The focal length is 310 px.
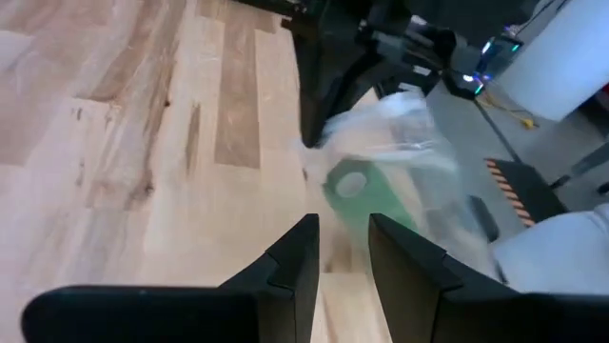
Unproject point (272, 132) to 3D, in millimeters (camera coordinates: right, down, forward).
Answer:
(-38, -45, 335)

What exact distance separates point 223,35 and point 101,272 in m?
0.344

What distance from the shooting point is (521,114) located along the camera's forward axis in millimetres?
2660

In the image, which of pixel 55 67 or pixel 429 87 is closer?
pixel 55 67

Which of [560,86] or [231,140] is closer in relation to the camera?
[231,140]

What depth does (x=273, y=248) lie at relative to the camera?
77 millimetres

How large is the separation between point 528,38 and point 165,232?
3.437m

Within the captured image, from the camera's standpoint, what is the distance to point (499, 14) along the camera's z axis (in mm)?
126

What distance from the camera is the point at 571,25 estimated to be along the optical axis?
2.397 m

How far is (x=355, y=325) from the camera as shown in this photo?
23.2 cm

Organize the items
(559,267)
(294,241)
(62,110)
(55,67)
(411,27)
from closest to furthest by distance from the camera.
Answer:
1. (294,241)
2. (411,27)
3. (62,110)
4. (55,67)
5. (559,267)

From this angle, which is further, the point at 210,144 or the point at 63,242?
the point at 210,144

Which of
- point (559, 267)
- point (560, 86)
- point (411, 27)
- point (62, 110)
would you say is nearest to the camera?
point (411, 27)

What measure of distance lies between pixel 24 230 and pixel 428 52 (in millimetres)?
289

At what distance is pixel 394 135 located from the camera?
186 millimetres

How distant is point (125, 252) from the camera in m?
0.209

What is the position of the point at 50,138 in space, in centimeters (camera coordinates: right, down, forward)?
(-20.4, -2.9, 24.2)

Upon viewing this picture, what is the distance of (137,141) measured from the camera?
26.9 cm

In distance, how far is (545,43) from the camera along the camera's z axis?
2.555m

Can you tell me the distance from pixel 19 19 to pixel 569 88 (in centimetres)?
339.9

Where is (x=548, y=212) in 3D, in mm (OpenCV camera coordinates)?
(1419, 224, 1792)

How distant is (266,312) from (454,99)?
8.728 feet

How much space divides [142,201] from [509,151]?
2.453 meters
